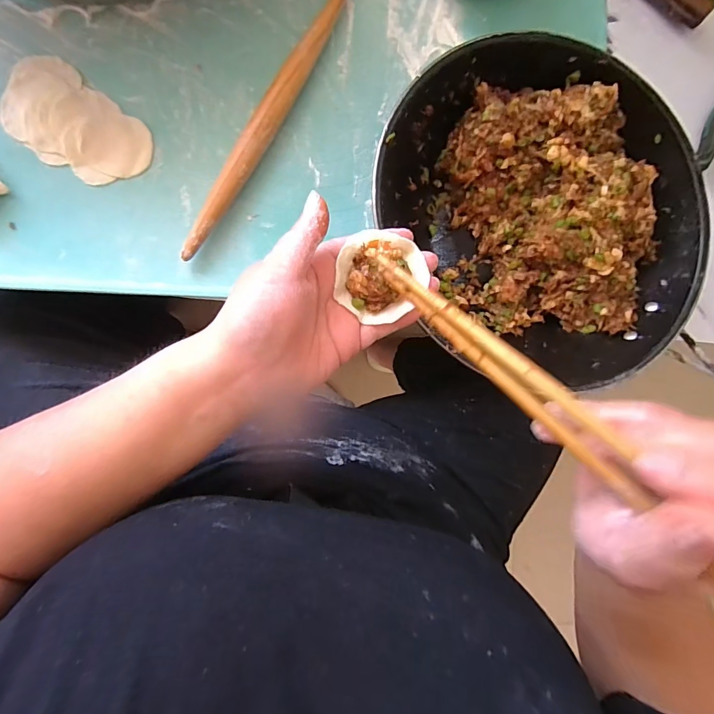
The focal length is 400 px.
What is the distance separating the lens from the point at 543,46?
1.182ft

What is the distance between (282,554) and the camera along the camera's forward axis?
0.198 metres

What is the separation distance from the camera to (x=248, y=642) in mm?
165

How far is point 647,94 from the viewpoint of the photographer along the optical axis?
1.203 feet

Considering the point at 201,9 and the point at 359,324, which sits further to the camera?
the point at 201,9

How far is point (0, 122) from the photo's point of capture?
33.7 centimetres

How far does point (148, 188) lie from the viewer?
0.361 m

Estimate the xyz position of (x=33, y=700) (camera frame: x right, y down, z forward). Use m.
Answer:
(-0.111, 0.117, 0.138)

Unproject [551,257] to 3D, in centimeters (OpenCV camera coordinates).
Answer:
(18.1, -9.4, 37.7)

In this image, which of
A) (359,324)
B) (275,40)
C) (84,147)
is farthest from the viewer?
(275,40)

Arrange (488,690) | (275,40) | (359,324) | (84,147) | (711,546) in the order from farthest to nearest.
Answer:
1. (275,40)
2. (84,147)
3. (359,324)
4. (488,690)
5. (711,546)

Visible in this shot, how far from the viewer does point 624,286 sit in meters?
0.389

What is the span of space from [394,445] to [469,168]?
0.275 metres

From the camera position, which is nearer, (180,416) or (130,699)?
(130,699)

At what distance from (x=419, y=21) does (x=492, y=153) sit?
18.8 cm

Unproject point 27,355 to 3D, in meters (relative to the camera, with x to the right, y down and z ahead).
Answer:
(-0.333, -0.002, 0.387)

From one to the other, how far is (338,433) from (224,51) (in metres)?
0.392

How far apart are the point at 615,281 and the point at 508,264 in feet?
0.314

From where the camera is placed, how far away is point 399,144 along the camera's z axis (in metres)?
0.343

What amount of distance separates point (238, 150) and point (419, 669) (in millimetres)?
393

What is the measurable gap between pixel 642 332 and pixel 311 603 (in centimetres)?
37.4

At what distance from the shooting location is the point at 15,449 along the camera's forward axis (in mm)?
208
